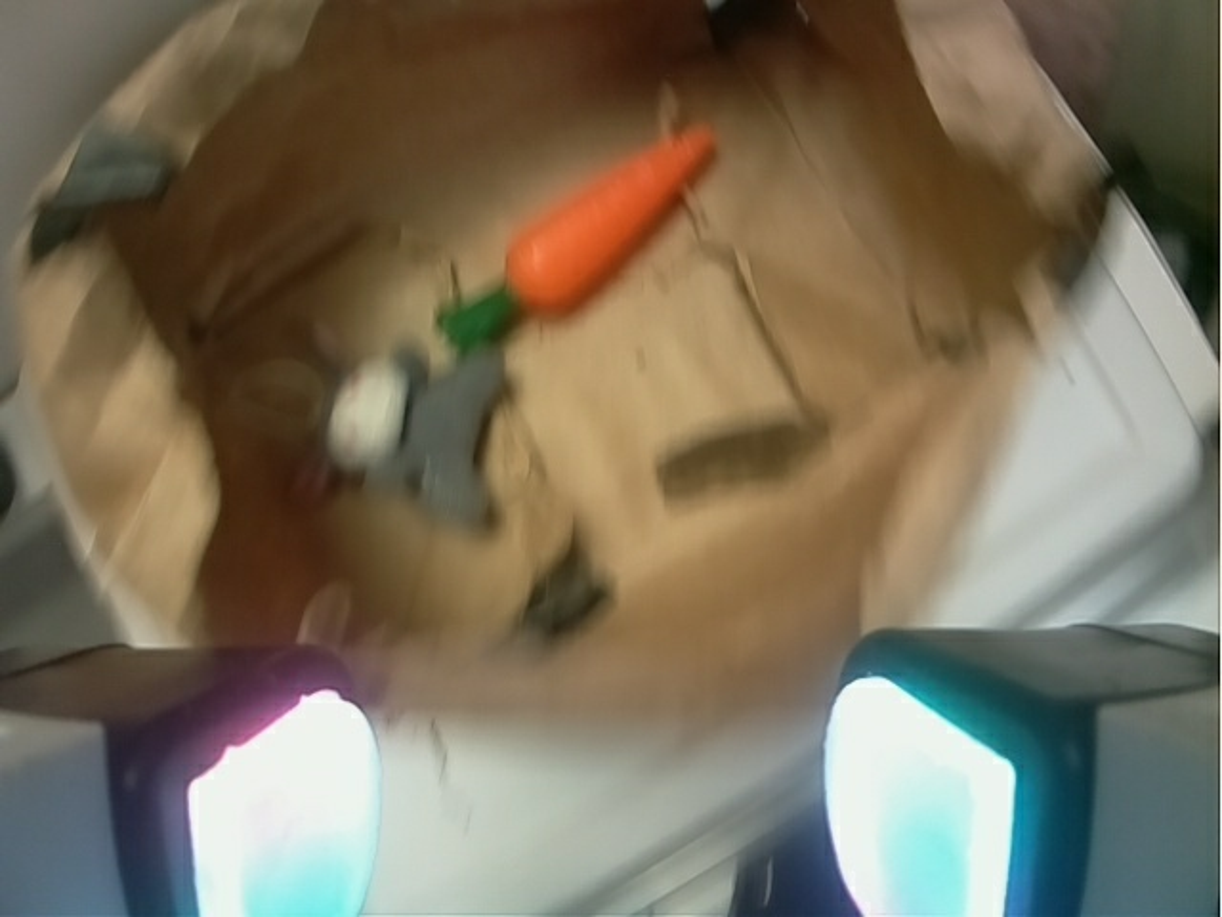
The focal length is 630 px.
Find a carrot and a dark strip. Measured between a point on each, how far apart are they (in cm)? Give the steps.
Carrot: at (602, 226), depth: about 22.6 cm
Dark strip: at (737, 453), depth: about 23.2 cm
Difference across the image: about 9.6 cm
Depth difference = 23.2 - 22.6 = 0.6 cm
Total distance = sqrt(difference across the image^2 + depth difference^2) = sqrt(9.6^2 + 0.6^2) = 9.6 cm
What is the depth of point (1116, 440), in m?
0.23
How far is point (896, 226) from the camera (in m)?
0.24
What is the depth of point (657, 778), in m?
0.23
